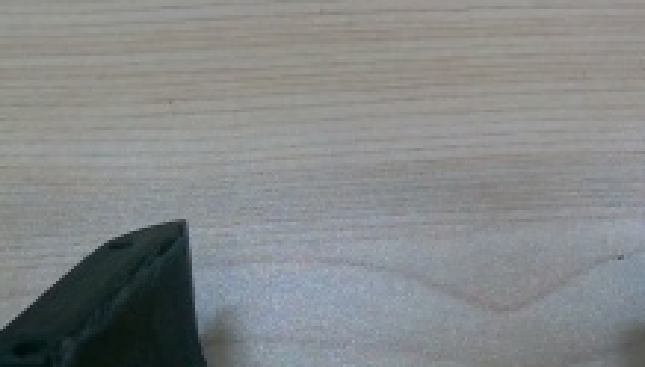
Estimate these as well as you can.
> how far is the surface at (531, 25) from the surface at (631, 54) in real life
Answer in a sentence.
The surface at (531, 25) lies at a distance from the surface at (631, 54) of about 22 mm.
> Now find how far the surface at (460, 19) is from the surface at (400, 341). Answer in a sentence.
Measured point to point, the surface at (400, 341) and the surface at (460, 19) are 73 mm apart.
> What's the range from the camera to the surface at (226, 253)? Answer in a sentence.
From the viewpoint of this photo, the surface at (226, 253) is 118 mm away.
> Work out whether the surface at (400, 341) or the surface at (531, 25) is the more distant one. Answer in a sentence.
As for the surface at (400, 341) and the surface at (531, 25), the farther away is the surface at (531, 25).
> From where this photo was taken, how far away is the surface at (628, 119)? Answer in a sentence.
The distance between the lens and the surface at (628, 119) is 120 mm.
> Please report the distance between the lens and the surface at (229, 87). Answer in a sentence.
The estimated depth of the surface at (229, 87) from the camera is 137 mm.
